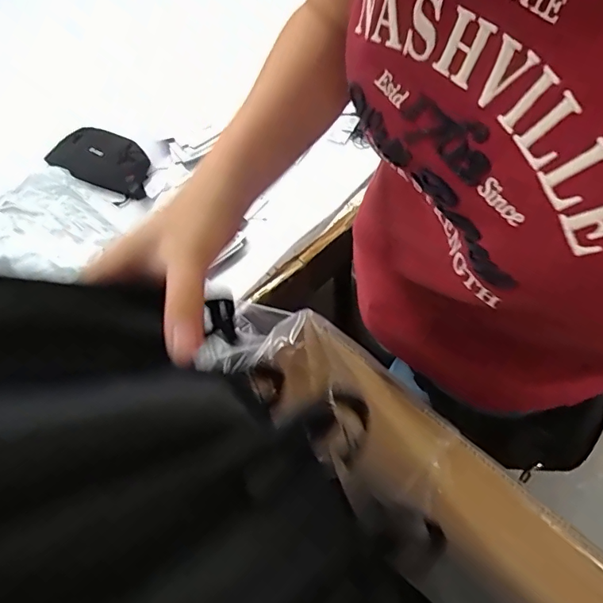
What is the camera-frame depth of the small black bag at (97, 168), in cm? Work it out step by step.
Edges: (51, 150), (146, 196)
Real size across the line of sight ≈ 17.1 cm
Apparent size = √((146 - 51)² + (196 - 150)²) = 106 px
Focal length ≈ 460 px
Depth = focal length · real size / apparent size = 460 · 17.1 / 106 = 74.2 cm
